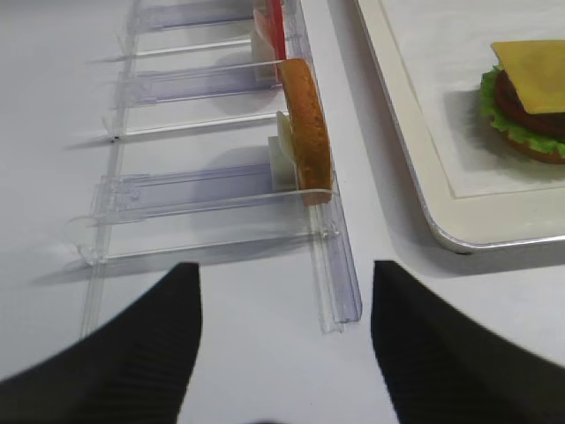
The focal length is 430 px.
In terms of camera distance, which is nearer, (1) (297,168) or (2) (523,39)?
(1) (297,168)

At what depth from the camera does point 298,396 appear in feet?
0.839

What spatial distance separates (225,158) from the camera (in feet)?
1.178

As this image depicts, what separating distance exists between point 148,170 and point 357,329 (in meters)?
0.206

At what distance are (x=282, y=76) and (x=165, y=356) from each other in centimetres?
21.5

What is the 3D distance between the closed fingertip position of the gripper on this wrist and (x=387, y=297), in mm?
29

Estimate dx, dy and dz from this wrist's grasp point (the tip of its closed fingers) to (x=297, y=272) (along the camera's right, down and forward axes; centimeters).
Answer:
(0.8, 2.8, 17.8)

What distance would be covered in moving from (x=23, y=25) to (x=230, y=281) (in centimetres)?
39.6

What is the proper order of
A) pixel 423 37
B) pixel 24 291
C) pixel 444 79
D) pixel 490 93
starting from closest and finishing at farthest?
1. pixel 24 291
2. pixel 490 93
3. pixel 444 79
4. pixel 423 37

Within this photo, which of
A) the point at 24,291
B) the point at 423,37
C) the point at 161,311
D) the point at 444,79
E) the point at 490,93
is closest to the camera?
the point at 161,311

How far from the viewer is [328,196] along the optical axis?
0.923 ft

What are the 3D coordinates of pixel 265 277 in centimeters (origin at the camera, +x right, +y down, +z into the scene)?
(-1.3, 5.9, 29.8)

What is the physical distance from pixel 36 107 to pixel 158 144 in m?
0.133

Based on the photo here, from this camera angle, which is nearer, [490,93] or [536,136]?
[536,136]

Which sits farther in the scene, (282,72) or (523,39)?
(523,39)

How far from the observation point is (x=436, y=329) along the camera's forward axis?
0.265 ft

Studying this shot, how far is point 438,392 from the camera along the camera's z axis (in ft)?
0.247

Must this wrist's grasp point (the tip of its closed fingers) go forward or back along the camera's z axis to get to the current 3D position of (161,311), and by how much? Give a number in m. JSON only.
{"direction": "back", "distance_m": 0.032}

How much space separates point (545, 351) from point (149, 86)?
37.8 centimetres

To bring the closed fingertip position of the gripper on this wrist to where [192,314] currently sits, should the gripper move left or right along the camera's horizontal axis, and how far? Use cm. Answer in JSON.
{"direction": "left", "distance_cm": 2.4}

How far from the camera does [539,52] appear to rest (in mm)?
339

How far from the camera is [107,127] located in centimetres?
38.3

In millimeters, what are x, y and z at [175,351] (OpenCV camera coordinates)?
(-24, 35, 96)

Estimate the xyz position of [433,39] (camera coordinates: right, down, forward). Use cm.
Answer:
(14.4, -14.7, 42.1)

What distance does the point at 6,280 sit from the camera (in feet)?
1.016

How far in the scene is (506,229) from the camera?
1.001ft

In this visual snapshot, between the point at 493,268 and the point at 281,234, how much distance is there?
146 millimetres
